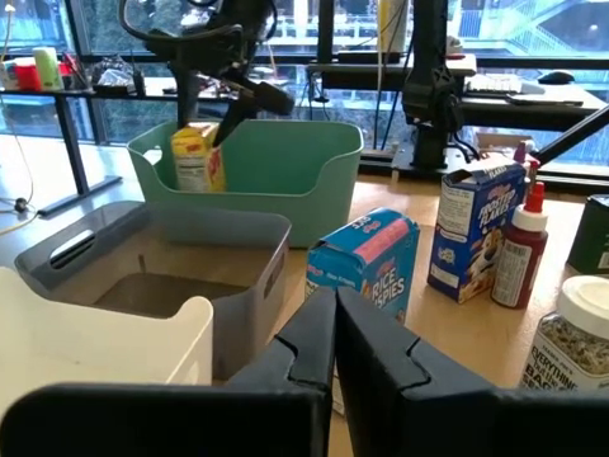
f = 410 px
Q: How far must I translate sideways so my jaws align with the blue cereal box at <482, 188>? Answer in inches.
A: right 5.9 inches
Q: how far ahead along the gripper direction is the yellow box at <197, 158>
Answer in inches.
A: 15.8 inches
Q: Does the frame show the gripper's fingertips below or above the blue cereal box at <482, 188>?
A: below
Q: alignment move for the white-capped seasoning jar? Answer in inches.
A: right 5.8 inches; down 3.1 inches
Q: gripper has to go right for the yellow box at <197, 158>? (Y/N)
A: N
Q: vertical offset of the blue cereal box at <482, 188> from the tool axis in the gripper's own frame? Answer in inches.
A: down 1.1 inches
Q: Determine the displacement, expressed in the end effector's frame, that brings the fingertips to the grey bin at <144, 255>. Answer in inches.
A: left 6.8 inches; down 4.7 inches; forward 12.3 inches
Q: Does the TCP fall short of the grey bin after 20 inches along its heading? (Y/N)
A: N
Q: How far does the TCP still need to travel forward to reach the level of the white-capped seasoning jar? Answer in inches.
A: 3.4 inches
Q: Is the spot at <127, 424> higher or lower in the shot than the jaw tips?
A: lower
